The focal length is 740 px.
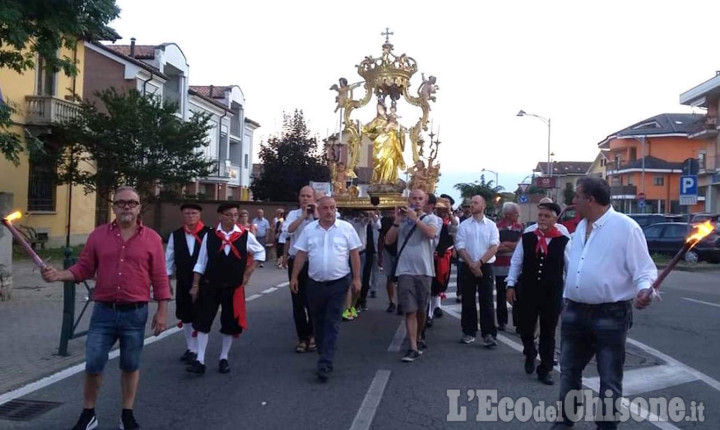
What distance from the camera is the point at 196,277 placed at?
7.84 meters

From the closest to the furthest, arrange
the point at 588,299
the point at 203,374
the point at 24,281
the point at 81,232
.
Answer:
1. the point at 588,299
2. the point at 203,374
3. the point at 24,281
4. the point at 81,232

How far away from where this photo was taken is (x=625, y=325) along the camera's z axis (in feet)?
17.0

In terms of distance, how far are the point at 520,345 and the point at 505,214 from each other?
1.93 metres

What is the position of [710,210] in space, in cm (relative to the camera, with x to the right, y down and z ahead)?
(2172, -28, 4569)

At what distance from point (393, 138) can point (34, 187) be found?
18459 mm

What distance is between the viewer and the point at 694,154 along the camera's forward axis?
2418 inches

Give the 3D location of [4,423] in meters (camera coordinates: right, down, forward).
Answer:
(-2.92, 1.71, 6.05)

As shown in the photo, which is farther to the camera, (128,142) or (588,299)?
(128,142)

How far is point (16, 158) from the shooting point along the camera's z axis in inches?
555

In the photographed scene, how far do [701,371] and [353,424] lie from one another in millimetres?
4344

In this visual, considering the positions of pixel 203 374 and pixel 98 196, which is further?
pixel 98 196

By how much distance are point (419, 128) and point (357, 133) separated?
1048mm

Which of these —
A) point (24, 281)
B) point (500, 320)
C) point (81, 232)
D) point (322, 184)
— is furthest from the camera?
point (81, 232)

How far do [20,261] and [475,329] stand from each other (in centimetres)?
1666

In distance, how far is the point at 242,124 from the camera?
53.8 metres

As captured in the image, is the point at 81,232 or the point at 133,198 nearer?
the point at 133,198

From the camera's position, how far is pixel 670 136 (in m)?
60.6

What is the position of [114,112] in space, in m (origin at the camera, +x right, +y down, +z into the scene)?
(-8.04, -3.36, 24.14)

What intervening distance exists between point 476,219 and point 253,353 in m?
3.29

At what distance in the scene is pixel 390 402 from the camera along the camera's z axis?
22.0ft

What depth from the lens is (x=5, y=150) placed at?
1329cm

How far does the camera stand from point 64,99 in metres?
26.5
